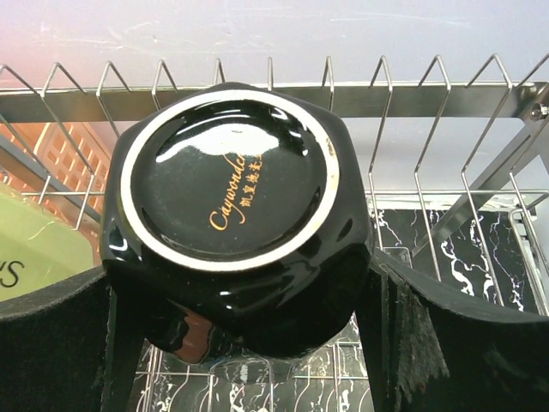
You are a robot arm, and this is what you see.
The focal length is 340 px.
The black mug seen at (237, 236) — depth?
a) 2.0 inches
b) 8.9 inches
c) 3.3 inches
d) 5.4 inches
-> c) 3.3 inches
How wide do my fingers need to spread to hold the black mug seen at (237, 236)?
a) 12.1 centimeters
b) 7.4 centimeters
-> b) 7.4 centimeters
